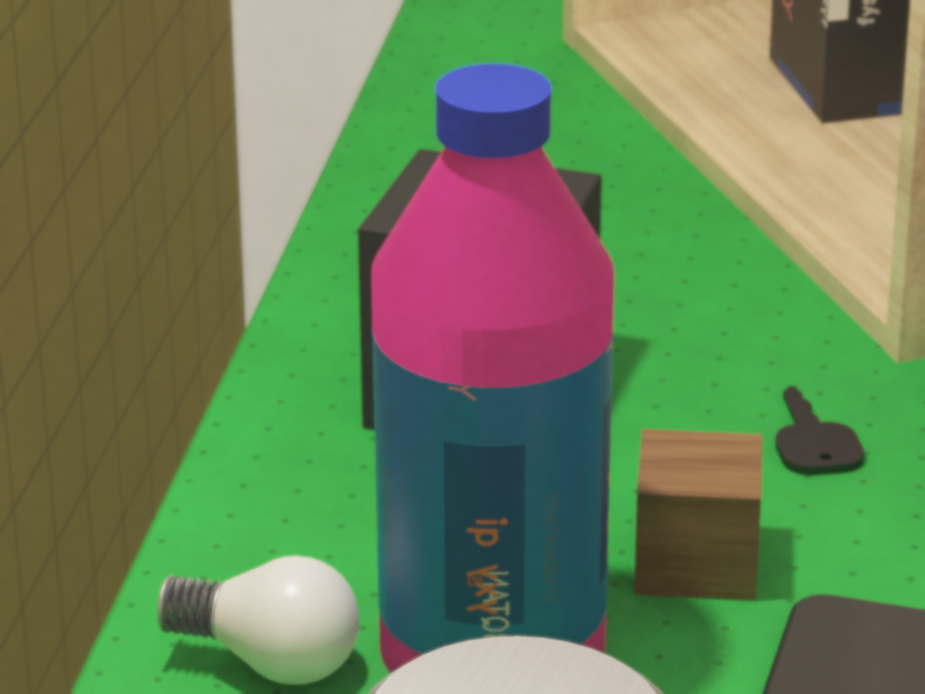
What's the camera's distance to the bulb at (270, 617)? Report lengths in cm.
Answer: 84.5 centimetres
How far away does the key at (815, 441) sit from the point where this was shot? Report lengths in cm.
Answer: 97.2 centimetres
Work out how far the bottle at (492, 386) is from the camera's viewpoint. Report lengths in cm.
Answer: 80.2 centimetres
In this photo, does the surface at (720, 57) lie less than 62 centimetres from the point the shot was taken from? True or false?
Answer: false
need distance the block at (698, 514) to the bottle at (492, 386)
Report lengths in cm.
Answer: 11.2 centimetres
